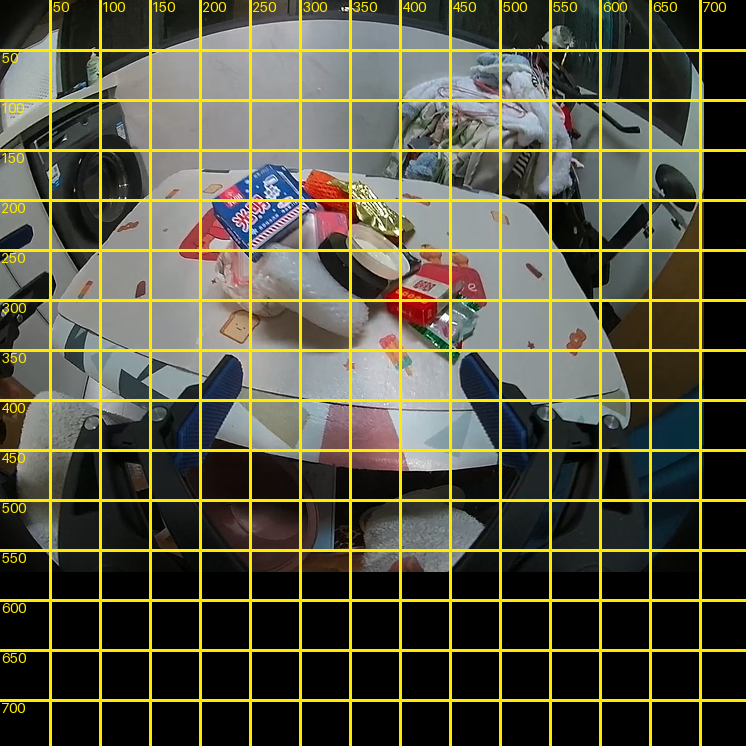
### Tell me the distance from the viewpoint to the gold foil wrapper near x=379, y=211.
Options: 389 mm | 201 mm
389 mm

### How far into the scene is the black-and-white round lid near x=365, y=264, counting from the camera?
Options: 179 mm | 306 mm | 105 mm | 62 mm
306 mm

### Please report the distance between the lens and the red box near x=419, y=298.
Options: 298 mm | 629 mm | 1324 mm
298 mm

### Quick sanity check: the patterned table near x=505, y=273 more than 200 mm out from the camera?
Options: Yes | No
Yes

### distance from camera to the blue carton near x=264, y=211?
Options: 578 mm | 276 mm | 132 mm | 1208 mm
276 mm

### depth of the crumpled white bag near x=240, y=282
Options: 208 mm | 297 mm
297 mm

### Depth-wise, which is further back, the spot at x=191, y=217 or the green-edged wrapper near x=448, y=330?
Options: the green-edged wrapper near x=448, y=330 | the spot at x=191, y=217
the spot at x=191, y=217

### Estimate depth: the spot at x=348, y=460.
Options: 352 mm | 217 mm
217 mm

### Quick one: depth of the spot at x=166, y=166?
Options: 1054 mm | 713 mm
1054 mm

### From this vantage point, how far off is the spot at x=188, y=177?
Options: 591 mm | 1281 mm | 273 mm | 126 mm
591 mm

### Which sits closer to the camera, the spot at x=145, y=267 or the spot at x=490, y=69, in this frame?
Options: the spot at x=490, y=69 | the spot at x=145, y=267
the spot at x=145, y=267

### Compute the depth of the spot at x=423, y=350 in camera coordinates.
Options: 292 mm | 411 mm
292 mm

